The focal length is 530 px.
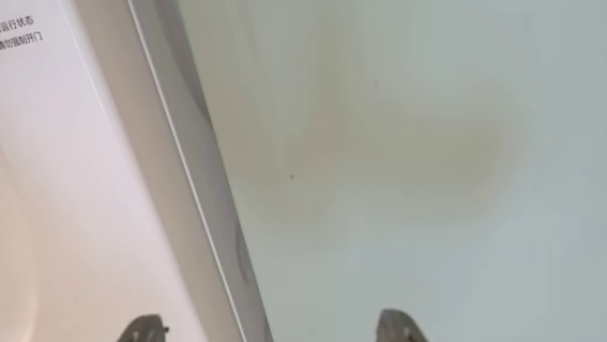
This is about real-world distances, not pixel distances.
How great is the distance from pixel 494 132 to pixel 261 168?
0.104 meters

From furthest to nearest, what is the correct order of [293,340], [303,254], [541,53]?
[293,340] > [303,254] > [541,53]

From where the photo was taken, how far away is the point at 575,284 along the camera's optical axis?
0.272 m

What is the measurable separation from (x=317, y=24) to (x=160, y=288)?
0.539ft

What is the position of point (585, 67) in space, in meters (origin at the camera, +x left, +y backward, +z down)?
(-0.112, -0.220, -0.040)

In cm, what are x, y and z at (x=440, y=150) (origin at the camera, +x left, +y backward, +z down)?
(-6.1, -24.0, -0.8)

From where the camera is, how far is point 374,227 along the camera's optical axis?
261 mm

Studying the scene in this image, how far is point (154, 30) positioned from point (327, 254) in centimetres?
13.6

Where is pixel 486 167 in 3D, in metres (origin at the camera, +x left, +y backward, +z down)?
(-0.083, -0.243, 0.000)

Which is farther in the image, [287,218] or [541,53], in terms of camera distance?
[287,218]

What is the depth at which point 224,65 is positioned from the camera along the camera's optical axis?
0.225 metres

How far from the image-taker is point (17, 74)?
22.7 centimetres

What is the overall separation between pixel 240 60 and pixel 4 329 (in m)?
0.261

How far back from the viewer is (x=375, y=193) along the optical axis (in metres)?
0.252

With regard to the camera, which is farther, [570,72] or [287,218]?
[287,218]

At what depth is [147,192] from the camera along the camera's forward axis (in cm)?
25.4

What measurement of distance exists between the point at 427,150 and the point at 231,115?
0.089 metres

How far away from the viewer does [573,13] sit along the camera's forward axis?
211 mm

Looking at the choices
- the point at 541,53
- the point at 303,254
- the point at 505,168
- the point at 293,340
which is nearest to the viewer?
the point at 541,53

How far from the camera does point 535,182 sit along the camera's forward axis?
0.245 metres

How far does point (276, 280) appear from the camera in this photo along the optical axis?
0.279m

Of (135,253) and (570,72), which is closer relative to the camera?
(570,72)

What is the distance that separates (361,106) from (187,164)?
0.093 metres
